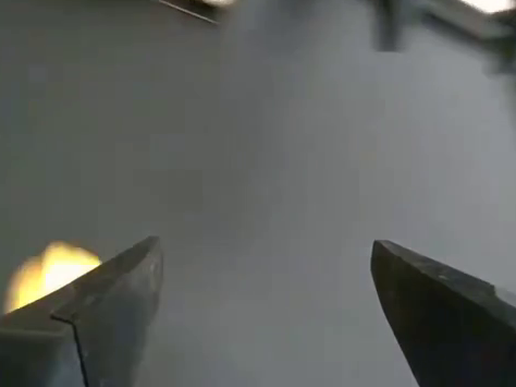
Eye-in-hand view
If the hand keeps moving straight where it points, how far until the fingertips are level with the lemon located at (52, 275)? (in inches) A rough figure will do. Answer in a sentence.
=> The approach depth from the fingertips to the lemon located at (52, 275) is about 4 inches.
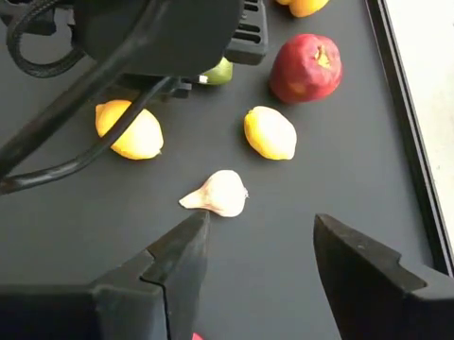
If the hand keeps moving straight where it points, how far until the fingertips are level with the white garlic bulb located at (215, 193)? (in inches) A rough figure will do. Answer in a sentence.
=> The approach depth from the fingertips to the white garlic bulb located at (215, 193) is about 7 inches.
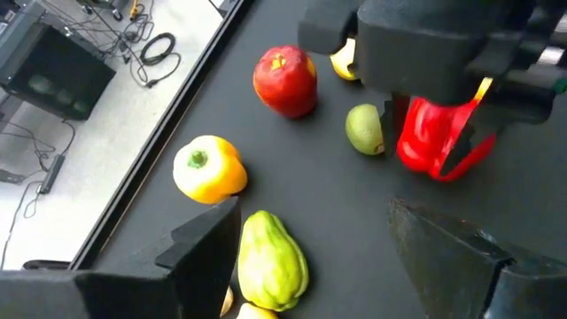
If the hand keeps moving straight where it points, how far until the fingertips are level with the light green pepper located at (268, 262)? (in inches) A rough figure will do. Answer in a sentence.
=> The approach depth from the fingertips to the light green pepper located at (268, 262) is about 5 inches.
